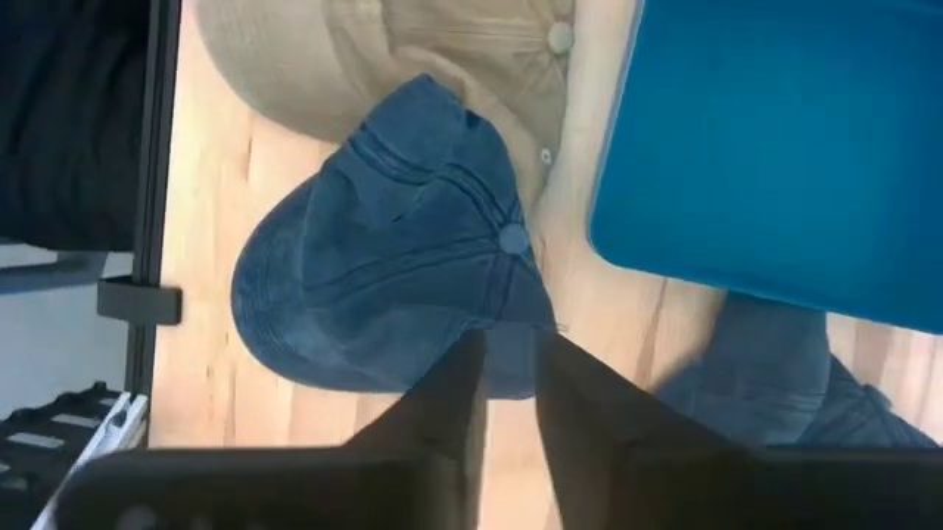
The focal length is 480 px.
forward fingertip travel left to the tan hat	17.7 centimetres.
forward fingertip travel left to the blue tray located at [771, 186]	15.1 centimetres.
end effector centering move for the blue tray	14.7 centimetres right, 0.9 centimetres up.
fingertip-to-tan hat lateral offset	9.4 centimetres left.
